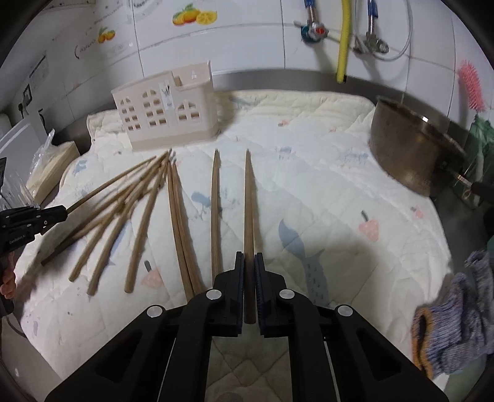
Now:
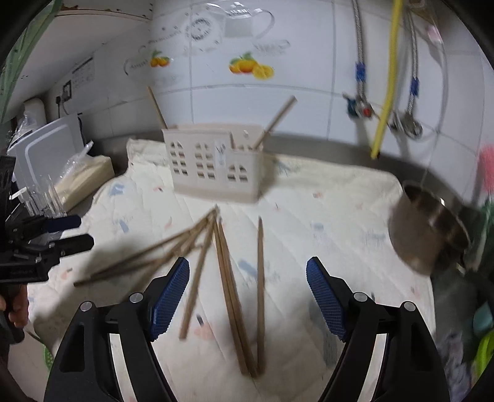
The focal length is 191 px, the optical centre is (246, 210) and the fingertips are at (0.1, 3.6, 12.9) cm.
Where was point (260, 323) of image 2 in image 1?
[215, 256]
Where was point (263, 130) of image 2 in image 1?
[208, 64]
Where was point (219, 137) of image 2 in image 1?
[163, 78]
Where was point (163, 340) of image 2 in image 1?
[110, 298]
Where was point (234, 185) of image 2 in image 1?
[187, 124]
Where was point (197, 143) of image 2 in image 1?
[143, 92]
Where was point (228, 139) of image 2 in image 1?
[171, 78]
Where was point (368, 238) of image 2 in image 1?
[346, 156]
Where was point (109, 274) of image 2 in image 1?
[69, 242]
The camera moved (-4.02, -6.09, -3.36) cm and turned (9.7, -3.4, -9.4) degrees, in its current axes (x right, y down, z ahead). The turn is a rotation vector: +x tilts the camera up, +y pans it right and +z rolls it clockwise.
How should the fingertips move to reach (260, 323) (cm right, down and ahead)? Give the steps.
Same point in image 1: (215, 256)
Lens distortion: too large to triangulate
Depth ≈ 18.1 cm
Right of the camera ≈ 1.6 cm
Down from the camera ≈ 12.3 cm
Offset = (right, down, depth) - fingertips = (1.6, 12.3, 18.1) - (0.1, 3.6, 12.9) = (1.5, 8.7, 5.2) cm
Between the fingers? no
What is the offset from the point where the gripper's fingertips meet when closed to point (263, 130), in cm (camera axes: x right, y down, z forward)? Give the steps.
Same point in image 1: (208, 64)
Lens distortion: too large to triangulate
Depth ≈ 32.5 cm
Right of the camera ≈ 3.0 cm
Down from the camera ≈ -14.5 cm
Offset = (right, down, depth) - fingertips = (3.0, -14.5, 32.5) - (0.1, 3.6, 12.9) = (2.9, -18.1, 19.6) cm
Between the fingers? no
